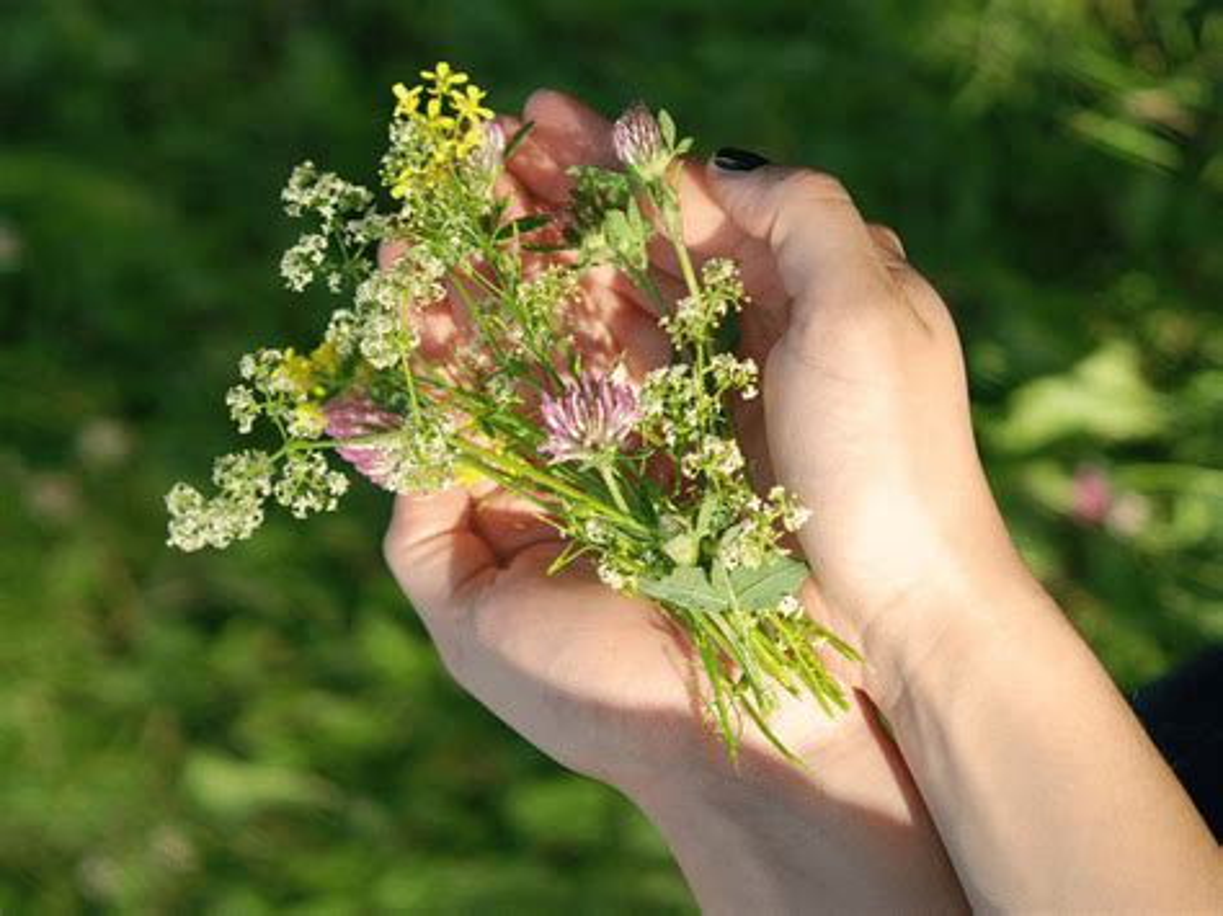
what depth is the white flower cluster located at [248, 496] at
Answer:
It's 52.8cm away.
